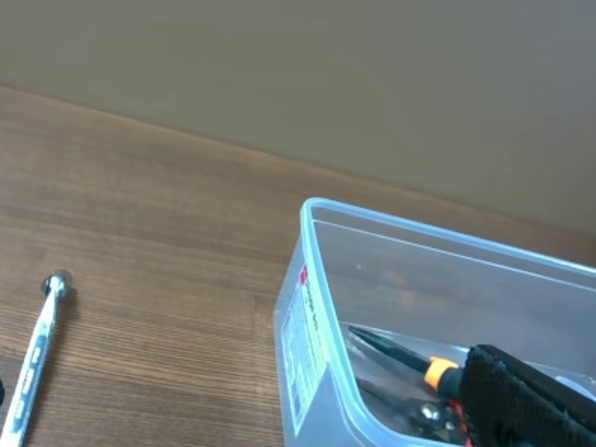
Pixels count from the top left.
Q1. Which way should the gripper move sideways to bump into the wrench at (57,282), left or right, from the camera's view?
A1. Left

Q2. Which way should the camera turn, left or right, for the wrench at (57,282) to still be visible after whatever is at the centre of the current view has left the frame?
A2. Left

